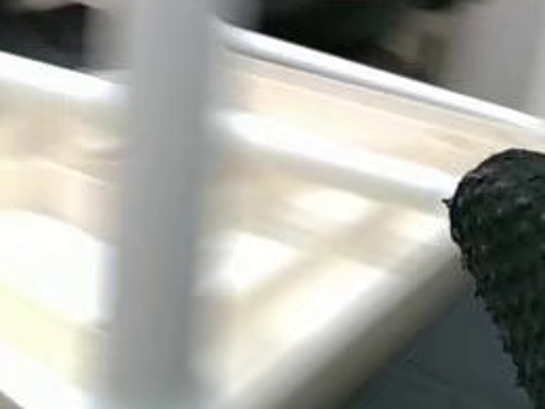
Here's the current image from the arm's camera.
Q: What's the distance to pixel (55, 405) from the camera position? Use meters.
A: 0.298 meters.
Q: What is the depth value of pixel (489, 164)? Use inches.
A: 4.0 inches.
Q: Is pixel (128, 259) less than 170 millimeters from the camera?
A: No.
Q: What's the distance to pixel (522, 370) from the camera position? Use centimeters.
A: 9.3 centimeters.
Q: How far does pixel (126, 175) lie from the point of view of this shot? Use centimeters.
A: 23.6 centimeters.
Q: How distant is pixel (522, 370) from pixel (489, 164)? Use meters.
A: 0.023 meters.
